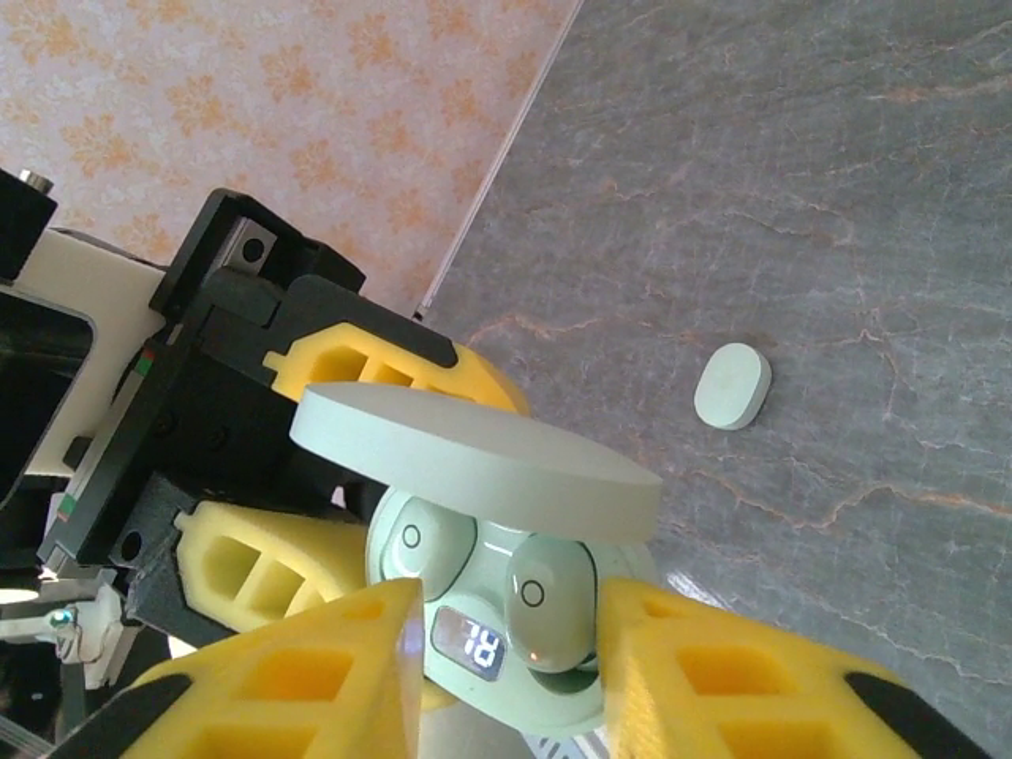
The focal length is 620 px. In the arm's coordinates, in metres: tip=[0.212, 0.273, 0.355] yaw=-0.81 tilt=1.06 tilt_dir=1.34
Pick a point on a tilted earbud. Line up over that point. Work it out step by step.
Tilted earbud: at (546, 607)
Spot straight below the gripper: (523, 606)
Offset right in the image ≈ 0.004 m
Offset up in the image ≈ -0.001 m
Image right, in the arm's axes = (cos(yaw), sin(yaw)) = (cos(-0.81), sin(-0.81)) = (0.689, -0.724)
Image up, in the arm's axes = (-sin(yaw), cos(yaw)) = (0.724, 0.689)
Move = offset right × image right + offset up × image up = 0.004 × (0.689, -0.724) + (-0.001) × (0.724, 0.689) = (0.002, -0.004) m
Goal = tip + move = (0.212, 0.273) + (0.002, -0.004) = (0.214, 0.269) m
Length of the move = √(0.002² + (-0.004)²) = 0.004 m
Lined up before the move (within 0.02 m)? 0.004 < 0.02, so yes
